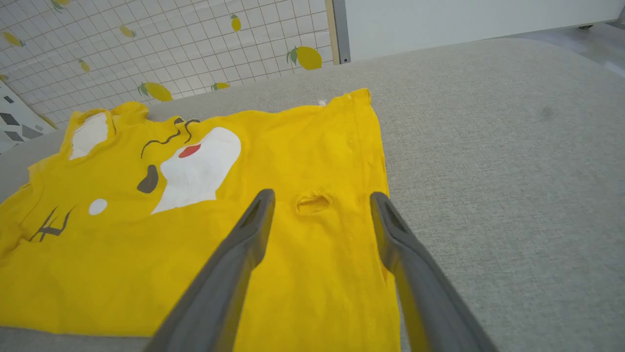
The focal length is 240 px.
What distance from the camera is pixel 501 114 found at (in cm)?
21.8

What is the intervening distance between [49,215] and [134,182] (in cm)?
9.6

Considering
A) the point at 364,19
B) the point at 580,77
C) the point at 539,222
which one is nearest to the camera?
the point at 539,222

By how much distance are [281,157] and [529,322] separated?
19.6 cm

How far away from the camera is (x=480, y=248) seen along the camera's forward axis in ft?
0.469

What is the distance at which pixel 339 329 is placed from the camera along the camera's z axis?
12.6cm

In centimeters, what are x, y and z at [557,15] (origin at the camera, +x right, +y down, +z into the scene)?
(97.1, -63.5, 88.7)

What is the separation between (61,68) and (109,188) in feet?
3.294

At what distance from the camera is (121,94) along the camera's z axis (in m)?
0.916

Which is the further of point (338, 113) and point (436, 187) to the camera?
point (338, 113)

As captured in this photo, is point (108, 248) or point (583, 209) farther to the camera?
point (108, 248)

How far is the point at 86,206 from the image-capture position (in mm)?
232

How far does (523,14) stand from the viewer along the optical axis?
2.921ft

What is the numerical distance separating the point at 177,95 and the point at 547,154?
1.064 metres

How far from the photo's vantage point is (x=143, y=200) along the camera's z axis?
0.220 m

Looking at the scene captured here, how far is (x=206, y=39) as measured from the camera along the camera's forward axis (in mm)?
782

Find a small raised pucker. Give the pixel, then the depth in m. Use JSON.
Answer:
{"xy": [313, 203], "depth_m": 0.177}

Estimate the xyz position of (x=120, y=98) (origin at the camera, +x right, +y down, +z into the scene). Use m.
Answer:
(-0.756, -0.307, 0.924)
